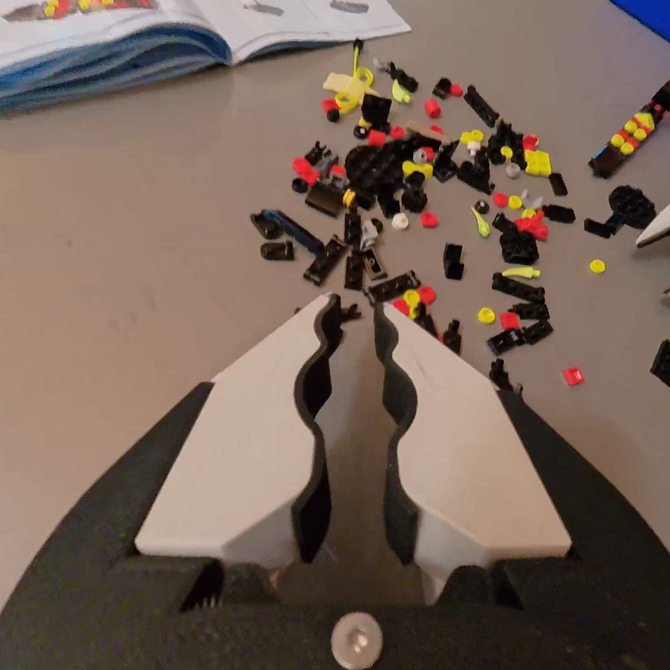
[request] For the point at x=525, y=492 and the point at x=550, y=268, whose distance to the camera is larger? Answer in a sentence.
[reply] Out of the point at x=525, y=492 and the point at x=550, y=268, the one further from the camera is the point at x=550, y=268.
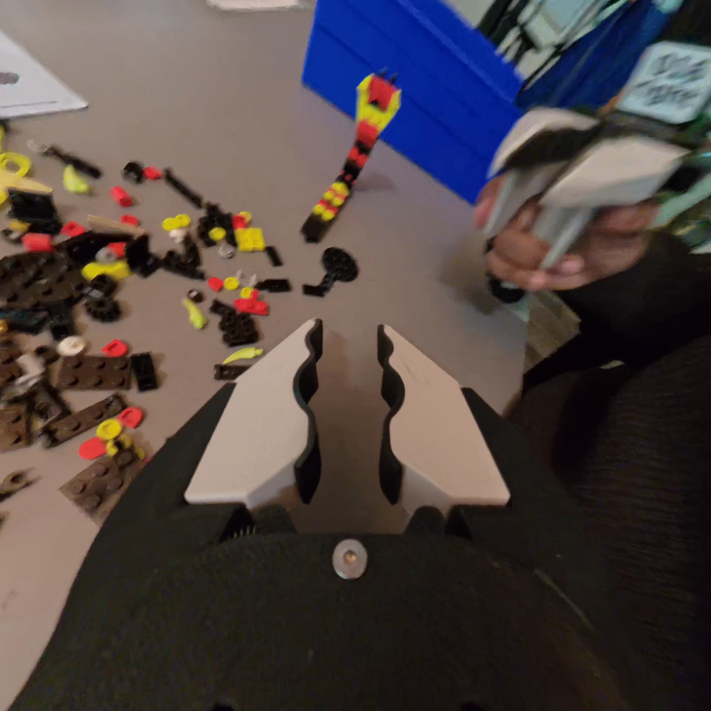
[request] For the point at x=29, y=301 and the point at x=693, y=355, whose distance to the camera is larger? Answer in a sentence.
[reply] Out of the point at x=29, y=301 and the point at x=693, y=355, the one further from the camera is the point at x=693, y=355.
